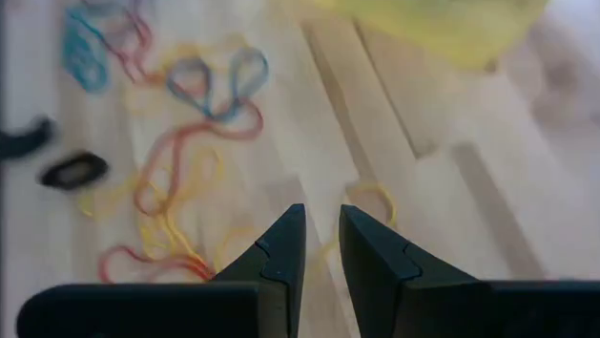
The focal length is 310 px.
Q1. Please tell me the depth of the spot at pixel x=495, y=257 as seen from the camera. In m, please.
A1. 0.205 meters

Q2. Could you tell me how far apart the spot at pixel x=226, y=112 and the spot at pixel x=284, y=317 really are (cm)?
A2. 23.8 centimeters

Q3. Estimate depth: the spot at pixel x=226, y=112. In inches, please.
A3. 10.7 inches

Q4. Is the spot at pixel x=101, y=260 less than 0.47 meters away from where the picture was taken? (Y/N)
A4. Y

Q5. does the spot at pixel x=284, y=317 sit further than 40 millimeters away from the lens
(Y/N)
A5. Y

